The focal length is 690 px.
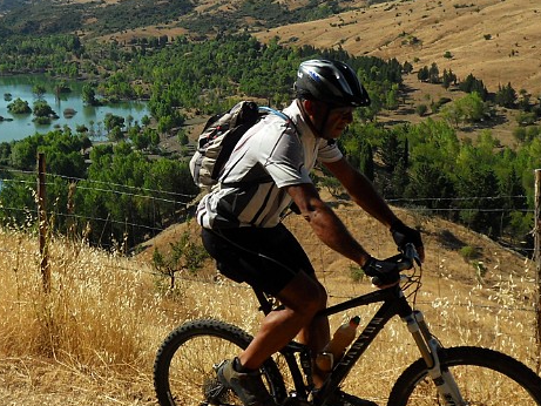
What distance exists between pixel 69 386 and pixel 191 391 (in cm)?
99

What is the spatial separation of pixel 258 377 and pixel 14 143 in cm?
7718

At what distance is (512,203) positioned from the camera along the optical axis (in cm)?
6206

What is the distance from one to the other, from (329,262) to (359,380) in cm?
3101

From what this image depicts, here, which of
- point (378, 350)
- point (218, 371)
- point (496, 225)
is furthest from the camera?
point (496, 225)

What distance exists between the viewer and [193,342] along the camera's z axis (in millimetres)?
4136

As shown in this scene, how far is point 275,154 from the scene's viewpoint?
3203mm

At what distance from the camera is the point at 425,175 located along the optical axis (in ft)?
217

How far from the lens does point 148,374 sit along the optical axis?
493 cm

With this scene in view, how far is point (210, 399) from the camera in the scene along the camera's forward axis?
3.93 metres

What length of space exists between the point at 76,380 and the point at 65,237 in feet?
5.23

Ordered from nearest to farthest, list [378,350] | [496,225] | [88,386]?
[88,386]
[378,350]
[496,225]

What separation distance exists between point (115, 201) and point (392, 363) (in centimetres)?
5277

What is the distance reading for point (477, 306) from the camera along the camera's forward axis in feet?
19.8

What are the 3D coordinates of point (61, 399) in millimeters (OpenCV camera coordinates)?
(-1386, 1304, 4518)

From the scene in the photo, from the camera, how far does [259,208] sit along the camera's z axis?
11.2 feet

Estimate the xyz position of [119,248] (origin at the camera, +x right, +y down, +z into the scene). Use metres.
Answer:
(-1.37, 0.41, 6.17)

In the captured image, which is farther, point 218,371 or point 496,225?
point 496,225

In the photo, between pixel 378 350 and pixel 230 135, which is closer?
pixel 230 135

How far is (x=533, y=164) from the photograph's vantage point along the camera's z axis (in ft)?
243

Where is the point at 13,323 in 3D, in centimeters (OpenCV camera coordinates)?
(-199, 94, 523)

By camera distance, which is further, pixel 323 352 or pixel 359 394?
pixel 359 394

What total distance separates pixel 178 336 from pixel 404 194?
216 ft
